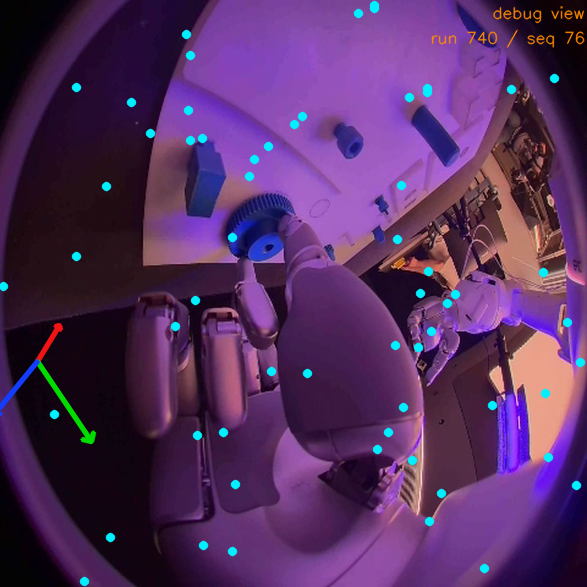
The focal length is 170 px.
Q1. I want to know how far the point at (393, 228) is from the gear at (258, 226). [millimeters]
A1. Around 349 mm.

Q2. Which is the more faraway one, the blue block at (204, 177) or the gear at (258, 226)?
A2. The gear sits farther back.

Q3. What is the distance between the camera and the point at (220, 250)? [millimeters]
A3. It's about 141 mm away.

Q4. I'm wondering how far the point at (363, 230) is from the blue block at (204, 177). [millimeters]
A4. I'd say 267 mm.

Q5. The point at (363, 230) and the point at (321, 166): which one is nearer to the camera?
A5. The point at (321, 166).

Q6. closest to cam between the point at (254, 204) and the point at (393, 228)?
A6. Looks like the point at (254, 204).

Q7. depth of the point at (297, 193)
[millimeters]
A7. About 124 mm from the camera.

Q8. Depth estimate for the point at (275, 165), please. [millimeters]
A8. It's roughly 92 mm from the lens.

